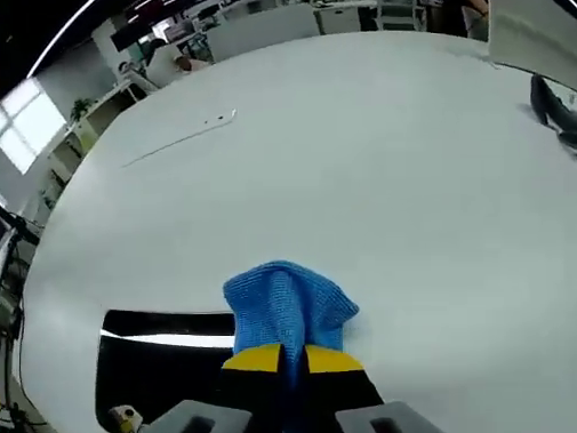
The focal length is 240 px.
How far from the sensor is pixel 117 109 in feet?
9.701

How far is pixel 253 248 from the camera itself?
0.229 metres

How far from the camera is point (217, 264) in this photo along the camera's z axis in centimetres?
22.6

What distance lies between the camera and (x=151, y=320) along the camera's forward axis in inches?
7.83

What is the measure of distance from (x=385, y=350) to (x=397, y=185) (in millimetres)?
163

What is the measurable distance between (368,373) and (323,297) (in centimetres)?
9.0

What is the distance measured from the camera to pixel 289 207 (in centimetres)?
24.8

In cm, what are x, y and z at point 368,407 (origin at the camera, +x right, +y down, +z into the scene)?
(2.7, 6.0, 5.6)

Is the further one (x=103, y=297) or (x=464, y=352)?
(x=103, y=297)

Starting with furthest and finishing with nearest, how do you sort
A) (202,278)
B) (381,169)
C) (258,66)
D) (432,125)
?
1. (258,66)
2. (432,125)
3. (381,169)
4. (202,278)

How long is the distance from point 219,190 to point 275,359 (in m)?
0.237

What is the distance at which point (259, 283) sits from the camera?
0.115 m

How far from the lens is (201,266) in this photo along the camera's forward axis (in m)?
0.230

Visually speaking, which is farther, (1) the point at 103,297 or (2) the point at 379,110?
(2) the point at 379,110

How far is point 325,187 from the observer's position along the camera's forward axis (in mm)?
253

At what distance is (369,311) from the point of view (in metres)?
0.170

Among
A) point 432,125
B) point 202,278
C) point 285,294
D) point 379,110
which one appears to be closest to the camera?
point 285,294

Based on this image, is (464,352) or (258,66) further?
(258,66)

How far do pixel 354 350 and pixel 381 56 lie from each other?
62.5 centimetres

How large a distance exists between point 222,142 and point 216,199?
0.125m

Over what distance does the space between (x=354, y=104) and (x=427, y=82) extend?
192 mm

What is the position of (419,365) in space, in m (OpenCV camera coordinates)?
(0.101, 0.108, 0.135)

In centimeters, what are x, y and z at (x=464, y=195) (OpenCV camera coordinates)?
(19.0, -2.7, 21.0)
